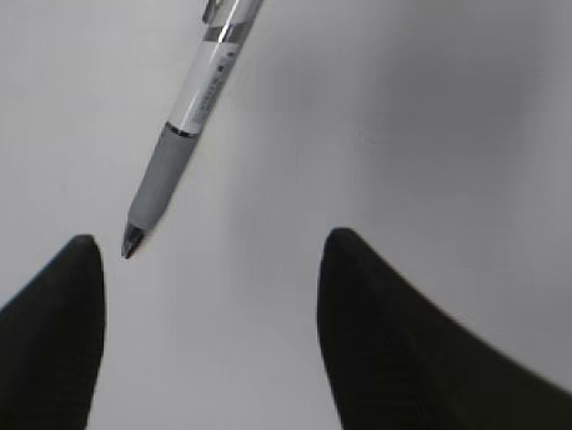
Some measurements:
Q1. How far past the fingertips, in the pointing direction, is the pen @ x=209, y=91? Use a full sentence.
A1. The along-axis distance from the fingertips to the pen @ x=209, y=91 works out to 8.8 centimeters.

